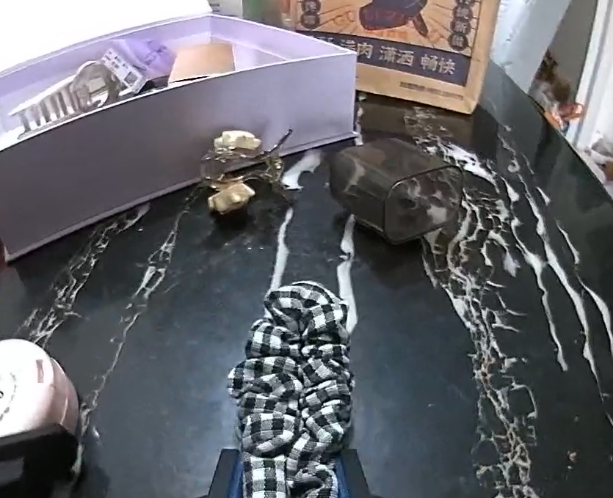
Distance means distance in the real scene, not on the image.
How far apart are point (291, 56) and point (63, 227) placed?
0.661ft

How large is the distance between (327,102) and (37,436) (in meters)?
0.233

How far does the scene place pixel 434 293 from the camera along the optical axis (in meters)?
0.180

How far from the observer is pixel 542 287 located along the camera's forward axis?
0.610 feet

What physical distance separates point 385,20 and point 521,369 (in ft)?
0.903

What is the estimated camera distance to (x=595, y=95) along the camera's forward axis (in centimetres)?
160.4

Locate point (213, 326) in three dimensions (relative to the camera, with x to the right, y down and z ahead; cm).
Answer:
(-3.5, 2.9, 16.5)

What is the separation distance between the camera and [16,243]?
0.197 metres

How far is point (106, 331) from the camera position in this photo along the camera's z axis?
0.163 metres

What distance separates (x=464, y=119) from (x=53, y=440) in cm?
33.7

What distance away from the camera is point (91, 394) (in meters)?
0.140

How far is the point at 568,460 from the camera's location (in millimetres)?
121

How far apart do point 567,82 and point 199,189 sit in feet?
7.077

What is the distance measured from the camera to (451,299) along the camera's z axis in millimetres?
178

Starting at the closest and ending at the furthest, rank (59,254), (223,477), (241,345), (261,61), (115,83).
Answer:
(223,477) → (241,345) → (59,254) → (115,83) → (261,61)

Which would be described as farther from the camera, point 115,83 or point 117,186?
point 115,83

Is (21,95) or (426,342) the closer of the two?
(426,342)

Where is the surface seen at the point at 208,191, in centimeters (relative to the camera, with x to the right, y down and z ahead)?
(-5.2, -3.2, 23.9)

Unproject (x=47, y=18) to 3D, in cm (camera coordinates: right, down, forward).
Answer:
(-23.4, -23.3, 33.8)

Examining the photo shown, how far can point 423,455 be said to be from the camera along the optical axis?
125 millimetres

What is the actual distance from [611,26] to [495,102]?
1.695m

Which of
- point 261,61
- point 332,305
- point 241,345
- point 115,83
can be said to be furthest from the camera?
point 261,61
